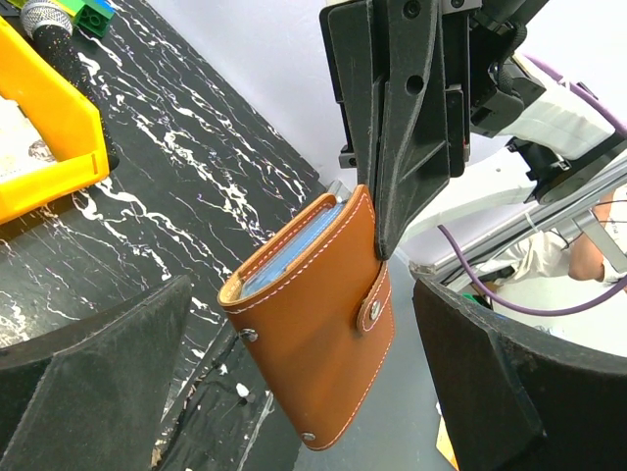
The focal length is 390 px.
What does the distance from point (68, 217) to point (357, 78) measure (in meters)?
0.314

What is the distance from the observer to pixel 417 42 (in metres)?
0.174

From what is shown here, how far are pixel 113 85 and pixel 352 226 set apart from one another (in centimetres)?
49.3

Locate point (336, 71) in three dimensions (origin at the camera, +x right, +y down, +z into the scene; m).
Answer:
(0.016, -0.090, 0.205)

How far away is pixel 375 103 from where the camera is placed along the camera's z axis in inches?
7.31

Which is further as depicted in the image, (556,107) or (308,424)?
(556,107)

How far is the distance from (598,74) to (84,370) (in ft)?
2.662

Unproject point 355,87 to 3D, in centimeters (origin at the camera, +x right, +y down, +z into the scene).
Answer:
(2.4, -7.5, 18.9)

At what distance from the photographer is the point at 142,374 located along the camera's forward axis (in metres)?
0.106

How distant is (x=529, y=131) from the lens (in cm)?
37.9

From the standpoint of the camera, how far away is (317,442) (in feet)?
0.582

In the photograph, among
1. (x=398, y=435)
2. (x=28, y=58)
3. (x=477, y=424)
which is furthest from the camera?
(x=398, y=435)

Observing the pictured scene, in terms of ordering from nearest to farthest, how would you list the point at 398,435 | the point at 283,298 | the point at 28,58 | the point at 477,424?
the point at 477,424
the point at 283,298
the point at 28,58
the point at 398,435

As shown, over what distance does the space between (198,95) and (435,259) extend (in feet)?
1.880

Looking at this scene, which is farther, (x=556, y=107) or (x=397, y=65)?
(x=556, y=107)

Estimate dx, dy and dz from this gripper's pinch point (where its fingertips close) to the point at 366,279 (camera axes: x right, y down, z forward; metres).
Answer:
(0.028, -0.001, 0.019)

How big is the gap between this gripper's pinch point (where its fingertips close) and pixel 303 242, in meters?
0.017

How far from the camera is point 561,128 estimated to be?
1.266 ft

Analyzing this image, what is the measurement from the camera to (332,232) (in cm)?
14.2

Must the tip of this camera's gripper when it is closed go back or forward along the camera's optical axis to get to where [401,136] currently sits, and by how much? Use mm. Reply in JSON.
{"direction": "forward", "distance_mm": 27}

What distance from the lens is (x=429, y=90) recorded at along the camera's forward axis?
0.195 meters

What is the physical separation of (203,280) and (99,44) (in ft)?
1.245

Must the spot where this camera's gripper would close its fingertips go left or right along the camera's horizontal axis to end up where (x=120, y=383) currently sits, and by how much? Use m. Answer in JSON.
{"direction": "left", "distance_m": 0.044}

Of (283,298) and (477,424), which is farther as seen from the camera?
(283,298)

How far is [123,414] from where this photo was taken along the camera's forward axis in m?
0.095

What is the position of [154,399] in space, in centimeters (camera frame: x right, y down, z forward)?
(-4.5, 4.8, 11.4)

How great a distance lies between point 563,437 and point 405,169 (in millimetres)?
142
